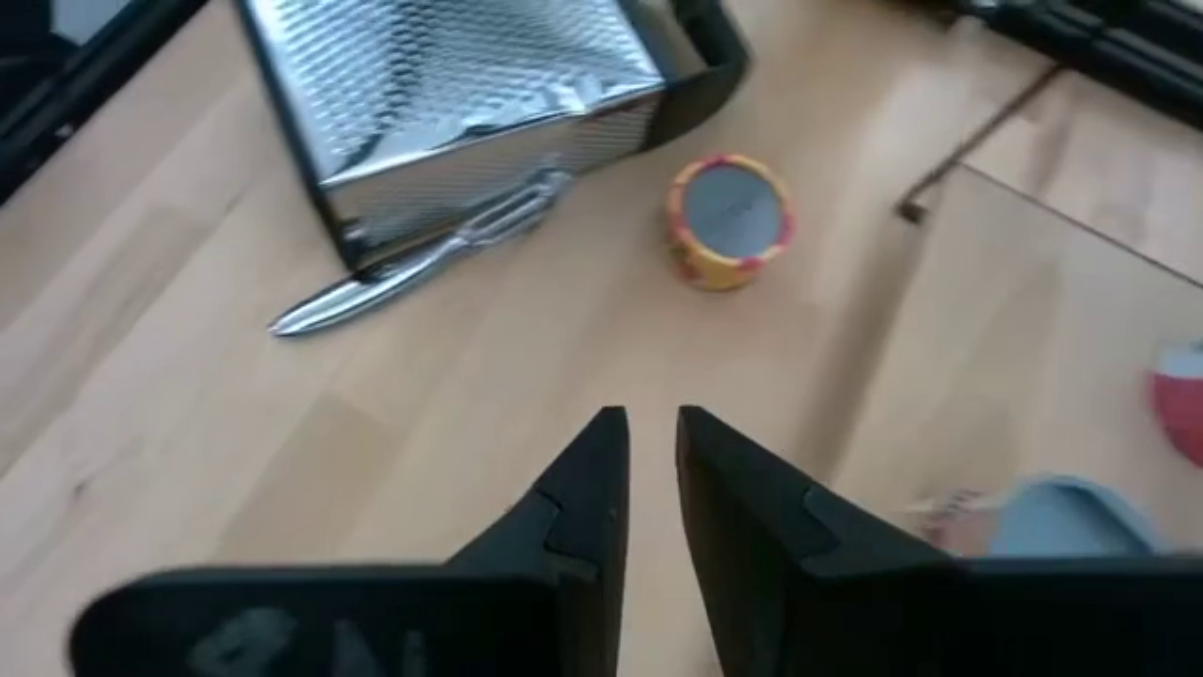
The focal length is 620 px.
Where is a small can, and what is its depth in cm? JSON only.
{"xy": [728, 200], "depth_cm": 31.2}
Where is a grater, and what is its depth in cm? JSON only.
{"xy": [448, 96], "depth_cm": 26.9}
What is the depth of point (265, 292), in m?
0.301
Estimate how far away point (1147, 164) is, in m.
0.380
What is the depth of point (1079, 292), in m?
0.297
